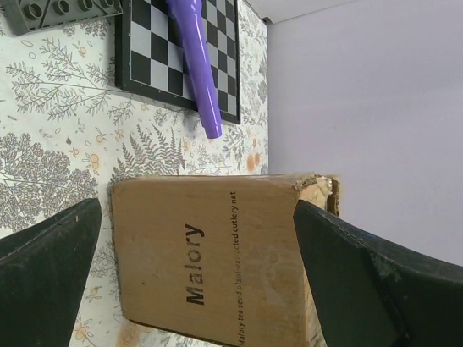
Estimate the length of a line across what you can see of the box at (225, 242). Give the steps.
Actual size ≈ 16.5 cm
Edge pixels: (225, 177), (225, 344)
Size in the image = 344 - 177 = 167 px
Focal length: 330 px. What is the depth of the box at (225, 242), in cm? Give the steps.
Depth = focal length * actual size / size in the image = 330 * 16.5 / 167 = 32.6 cm
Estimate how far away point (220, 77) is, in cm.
57.9
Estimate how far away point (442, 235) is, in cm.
67.7
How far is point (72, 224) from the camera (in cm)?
11.7
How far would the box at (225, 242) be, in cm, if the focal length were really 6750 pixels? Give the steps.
Depth = focal length * actual size / size in the image = 6750 * 16.5 / 167 = 666.9 cm
